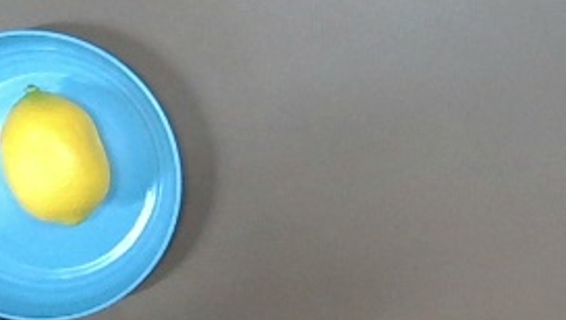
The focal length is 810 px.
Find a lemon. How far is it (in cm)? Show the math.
Location: (50, 150)
Endpoints: (7, 117), (102, 200)
Size in pixels = √((102 − 7)² + (200 − 117)²) = 126 px
Real size ≈ 7.9 cm
Depth = focal length × real size / size in pixels = 810 × 7.9 / 126 = 50.8 cm
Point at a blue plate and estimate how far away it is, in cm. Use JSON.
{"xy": [23, 267], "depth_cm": 55.9}
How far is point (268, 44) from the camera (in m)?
0.55
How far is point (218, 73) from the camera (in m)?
0.55
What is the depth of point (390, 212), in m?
0.56
